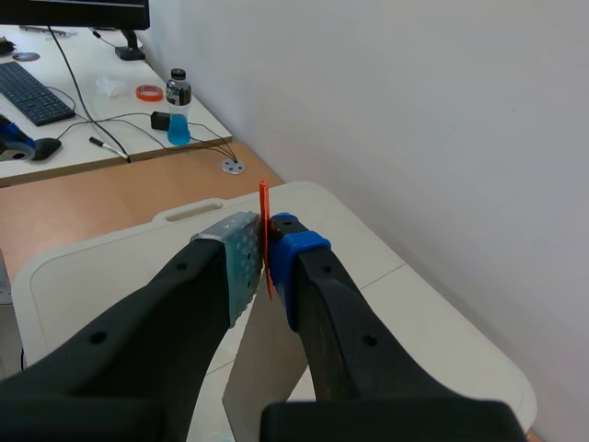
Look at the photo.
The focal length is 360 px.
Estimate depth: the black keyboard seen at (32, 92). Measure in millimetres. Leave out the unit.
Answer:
1130
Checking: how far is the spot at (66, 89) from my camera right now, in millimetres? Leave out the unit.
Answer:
1203
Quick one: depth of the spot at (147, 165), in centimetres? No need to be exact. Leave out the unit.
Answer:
102
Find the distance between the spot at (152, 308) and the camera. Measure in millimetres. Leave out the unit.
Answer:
72
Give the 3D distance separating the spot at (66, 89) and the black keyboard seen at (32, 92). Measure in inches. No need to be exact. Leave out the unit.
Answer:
4
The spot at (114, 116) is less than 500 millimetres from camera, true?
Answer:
No
